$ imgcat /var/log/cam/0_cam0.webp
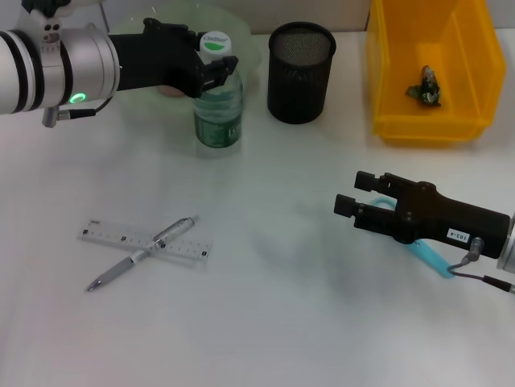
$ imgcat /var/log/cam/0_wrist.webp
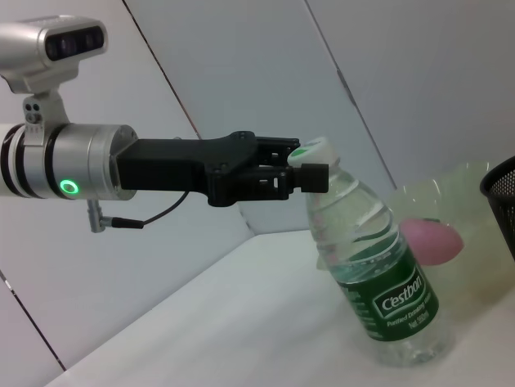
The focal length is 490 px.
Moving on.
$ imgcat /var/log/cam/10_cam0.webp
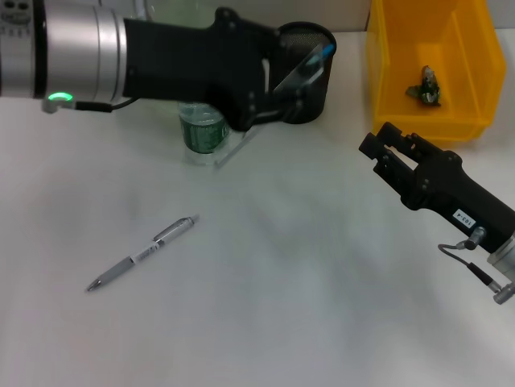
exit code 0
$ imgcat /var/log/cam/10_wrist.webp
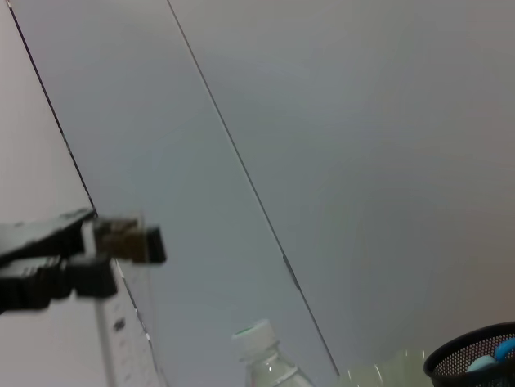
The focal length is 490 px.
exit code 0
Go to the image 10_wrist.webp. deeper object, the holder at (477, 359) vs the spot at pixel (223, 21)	The spot at pixel (223, 21)
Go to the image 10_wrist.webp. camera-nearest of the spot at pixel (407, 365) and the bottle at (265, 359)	The bottle at (265, 359)
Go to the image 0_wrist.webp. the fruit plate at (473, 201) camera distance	52.2 centimetres
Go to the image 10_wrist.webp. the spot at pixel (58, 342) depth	83.5 centimetres
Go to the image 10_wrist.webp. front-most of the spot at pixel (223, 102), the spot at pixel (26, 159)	The spot at pixel (223, 102)
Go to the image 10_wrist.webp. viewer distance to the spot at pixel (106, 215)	93.4 centimetres
